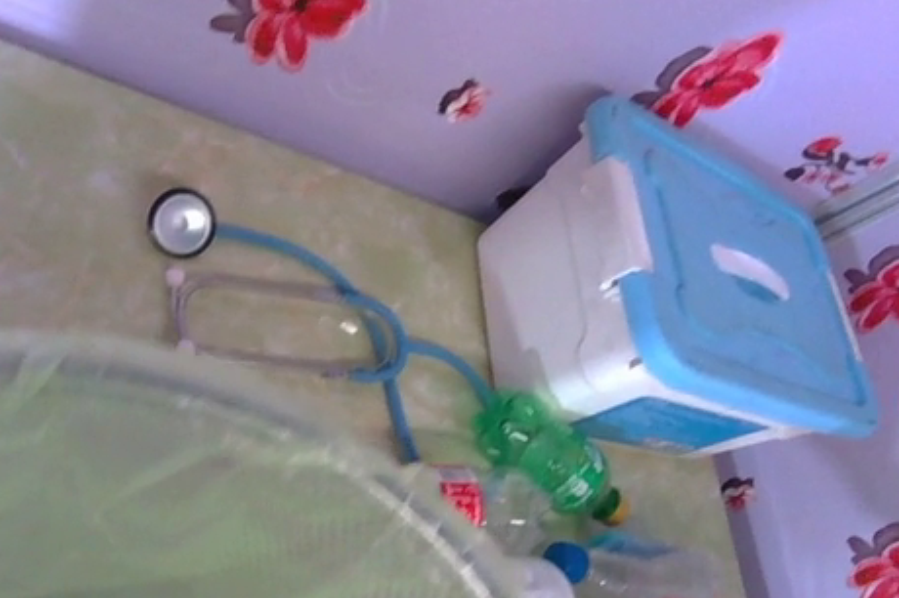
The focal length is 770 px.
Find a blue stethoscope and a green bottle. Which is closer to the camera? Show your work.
Blue stethoscope: at (182, 225), depth ≈ 49.5 cm
Green bottle: at (522, 436), depth ≈ 57.0 cm
Depths: 49.5 < 57.0
Closer to the camera: blue stethoscope
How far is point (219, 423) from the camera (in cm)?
16.5
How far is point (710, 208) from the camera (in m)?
0.623
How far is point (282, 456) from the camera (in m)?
0.173
